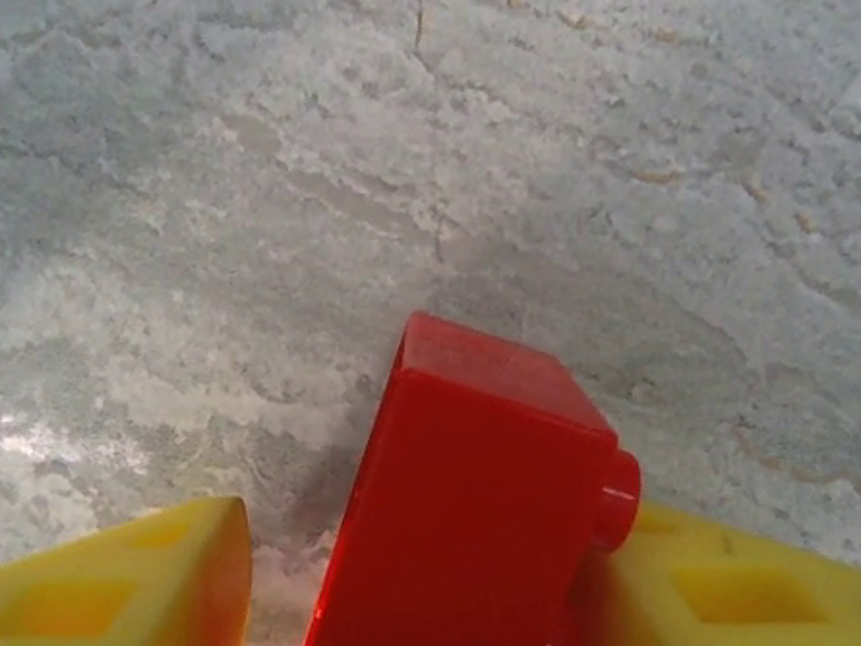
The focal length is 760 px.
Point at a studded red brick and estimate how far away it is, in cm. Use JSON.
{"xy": [469, 515], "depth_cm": 7.3}
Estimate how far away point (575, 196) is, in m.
0.092
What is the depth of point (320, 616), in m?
0.076
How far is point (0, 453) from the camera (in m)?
0.097
